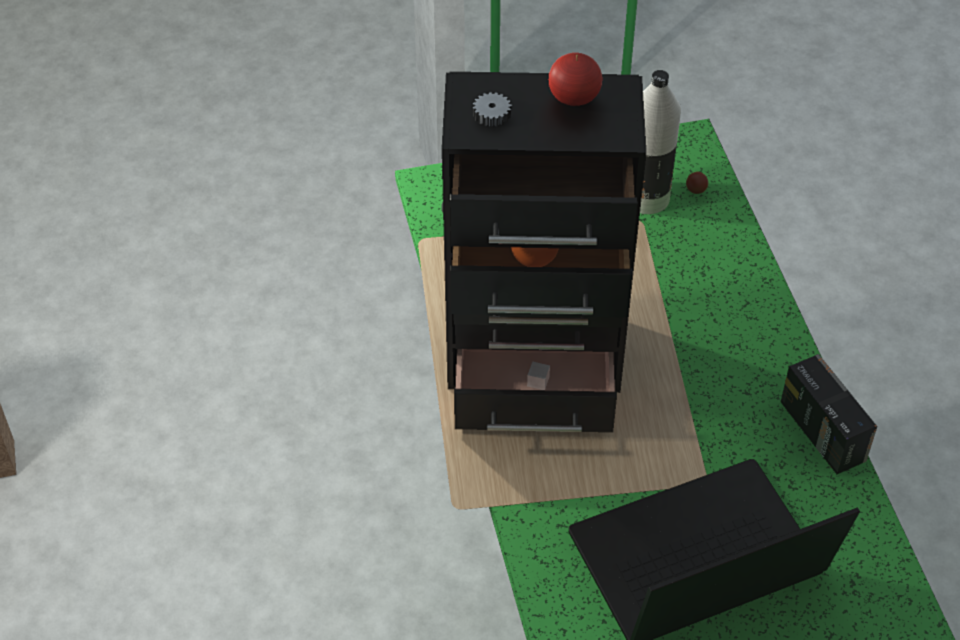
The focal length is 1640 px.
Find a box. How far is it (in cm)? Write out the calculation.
Pixel: (828, 414)
Opposite edges: (791, 365), (865, 461)
Size in pixels = √((865 − 791)² + (461 − 365)²) = 121 px
True size ≈ 20.2 cm
Depth = focal length × true size ÷ size in pixels = 1640 × 20.2 ÷ 121 = 273.8 cm
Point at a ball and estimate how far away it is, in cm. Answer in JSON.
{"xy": [697, 182], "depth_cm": 312.4}
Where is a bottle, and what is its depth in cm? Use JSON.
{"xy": [659, 142], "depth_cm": 297.7}
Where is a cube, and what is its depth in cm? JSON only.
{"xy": [538, 375], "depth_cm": 281.4}
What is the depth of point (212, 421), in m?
3.96
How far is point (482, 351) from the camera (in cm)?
288.8
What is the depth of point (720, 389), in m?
2.85
